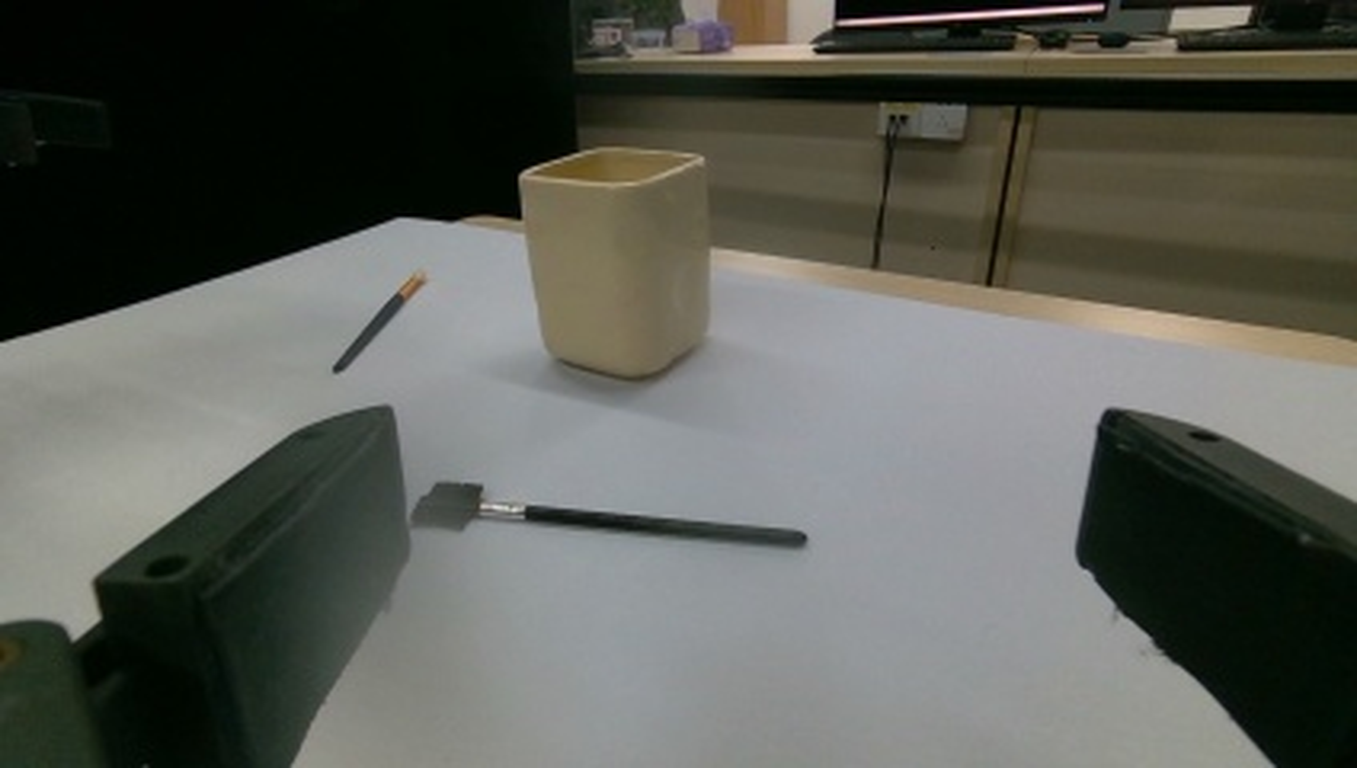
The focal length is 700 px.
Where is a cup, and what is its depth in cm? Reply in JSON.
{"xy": [616, 200], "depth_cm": 33.5}
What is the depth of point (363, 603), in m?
0.08
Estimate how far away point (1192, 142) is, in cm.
124.3
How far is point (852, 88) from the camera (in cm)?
111.7
